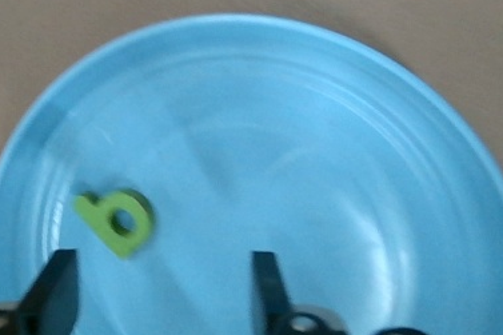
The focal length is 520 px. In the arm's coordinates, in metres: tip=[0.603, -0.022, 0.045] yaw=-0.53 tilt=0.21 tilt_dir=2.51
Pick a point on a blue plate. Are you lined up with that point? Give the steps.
Blue plate: pixel (268, 134)
Going straight down, the gripper lands at: (193, 245)
Offset right in the picture ≈ 0.031 m
Offset up in the picture ≈ 0.046 m
Picture right, in the arm's axes = (cos(yaw), sin(yaw)) = (cos(-0.53), sin(-0.53)) = (0.863, -0.506)
Picture up, in the arm's axes = (-sin(yaw), cos(yaw)) = (0.506, 0.863)
Move = offset right · picture right + offset up · picture up = 0.031 · (0.863, -0.506) + 0.046 · (0.506, 0.863) = (0.050, 0.024) m
Goal = tip + move = (0.603, -0.022) + (0.050, 0.024) = (0.653, 0.002) m
Distance to move = √(0.050² + 0.024²) = 0.055 m
Lined up (within 0.02 m)? 0.055 ≥ 0.02, so no
